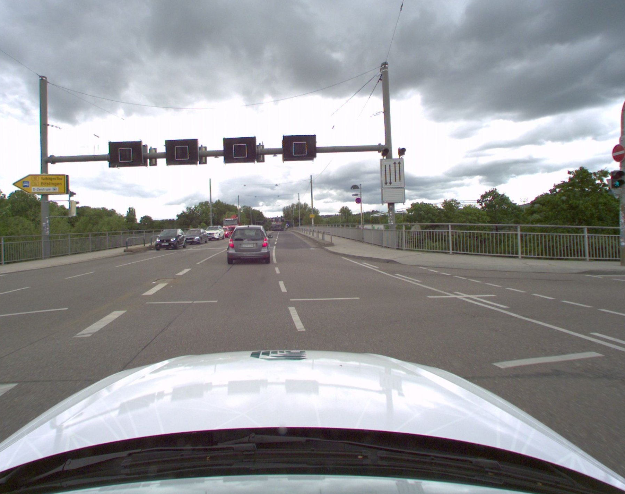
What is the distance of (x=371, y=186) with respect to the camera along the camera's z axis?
1889 cm

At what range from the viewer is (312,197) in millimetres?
65094

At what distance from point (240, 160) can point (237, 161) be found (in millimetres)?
691

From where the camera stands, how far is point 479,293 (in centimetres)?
817

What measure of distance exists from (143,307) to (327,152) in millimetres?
14238

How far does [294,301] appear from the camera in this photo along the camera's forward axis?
23.2ft

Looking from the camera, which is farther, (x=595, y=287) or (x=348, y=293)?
(x=595, y=287)

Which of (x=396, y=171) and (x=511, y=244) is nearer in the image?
(x=511, y=244)

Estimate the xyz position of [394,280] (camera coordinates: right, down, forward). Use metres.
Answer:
(2.23, 0.89, 9.91)

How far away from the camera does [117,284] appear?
9.15 meters

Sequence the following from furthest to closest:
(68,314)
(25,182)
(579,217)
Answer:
(579,217) → (25,182) → (68,314)

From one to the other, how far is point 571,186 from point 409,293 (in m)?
16.8

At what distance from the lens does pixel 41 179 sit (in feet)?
55.0

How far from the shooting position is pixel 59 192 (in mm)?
17036

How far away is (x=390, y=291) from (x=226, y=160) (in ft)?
41.7

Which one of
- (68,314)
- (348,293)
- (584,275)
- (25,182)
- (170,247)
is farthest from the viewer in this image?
(170,247)

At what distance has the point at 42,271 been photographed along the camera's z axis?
12.5 m

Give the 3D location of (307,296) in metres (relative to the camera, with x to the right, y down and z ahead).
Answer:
(-0.16, 1.08, 7.59)

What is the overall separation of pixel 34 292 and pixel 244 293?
5.66m

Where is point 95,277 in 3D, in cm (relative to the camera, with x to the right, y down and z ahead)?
(-738, 103, 1066)

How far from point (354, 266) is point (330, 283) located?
3.61 meters

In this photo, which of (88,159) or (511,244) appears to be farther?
(88,159)

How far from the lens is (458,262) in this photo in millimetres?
12894
